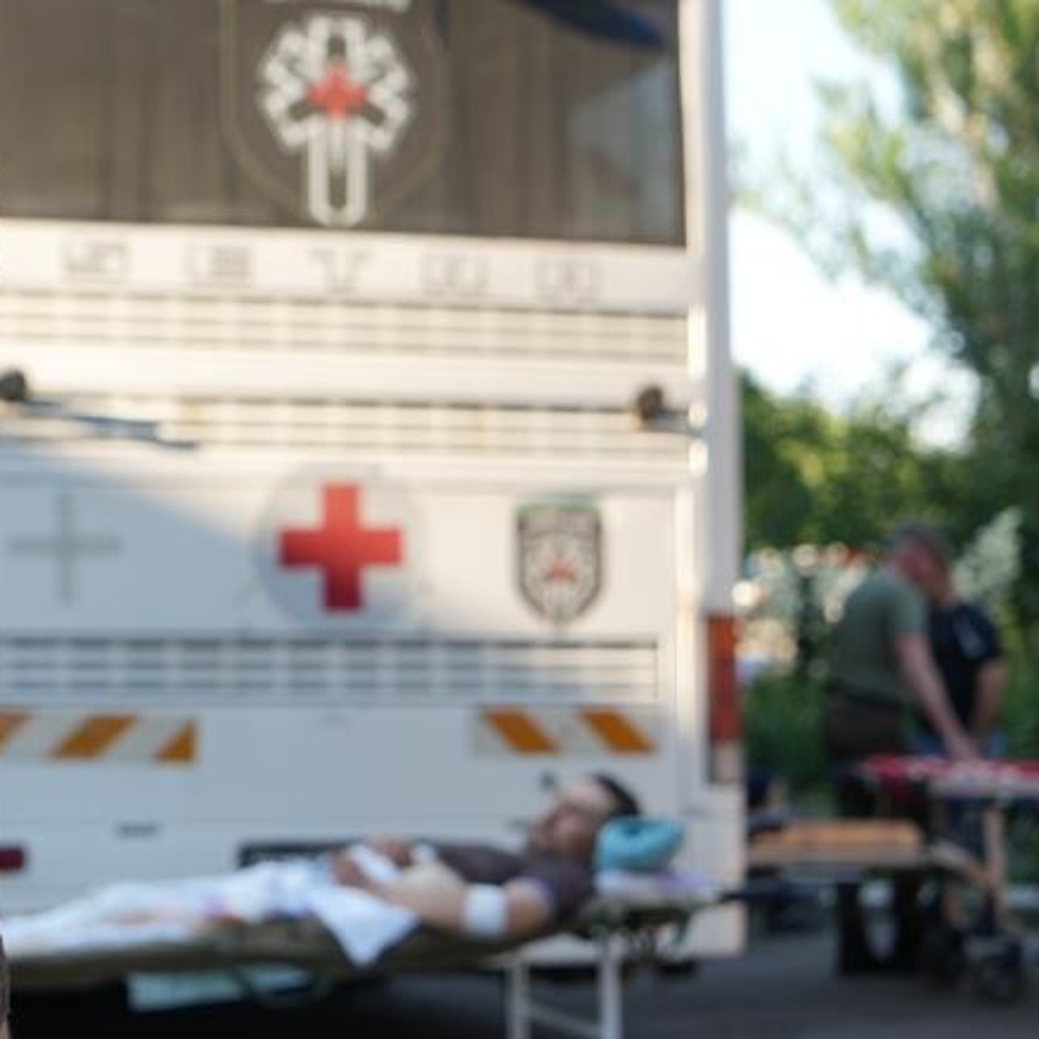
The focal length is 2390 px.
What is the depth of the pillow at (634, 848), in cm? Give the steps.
Opposite edges: (596, 844), (682, 844)
Physical size ≈ 22.9 cm
Apparent size = 682 - 596 = 86 px
Distance = focal length × physical size / apparent size = 2390 × 22.9 / 86 = 636.4 cm
